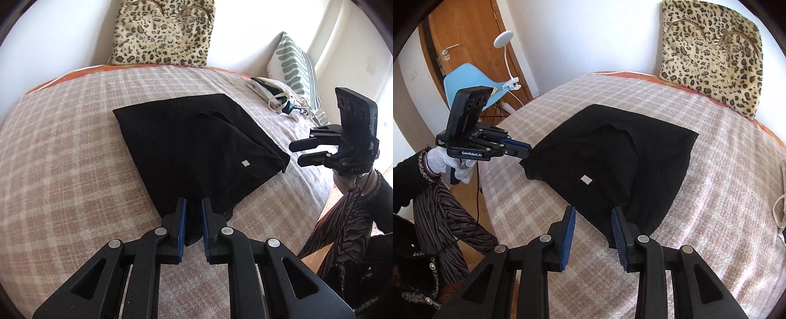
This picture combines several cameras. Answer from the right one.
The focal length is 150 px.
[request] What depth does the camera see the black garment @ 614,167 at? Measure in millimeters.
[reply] It's 197 mm away.
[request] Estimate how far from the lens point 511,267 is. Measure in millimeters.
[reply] 61 mm, roughly.
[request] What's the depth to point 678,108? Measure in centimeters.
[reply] That's 28.6 cm.
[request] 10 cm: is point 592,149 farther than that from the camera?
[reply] Yes.
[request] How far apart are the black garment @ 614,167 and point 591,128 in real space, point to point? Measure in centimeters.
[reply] Looks like 10.3 cm.
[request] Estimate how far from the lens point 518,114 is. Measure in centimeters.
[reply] Estimated at 47.2 cm.
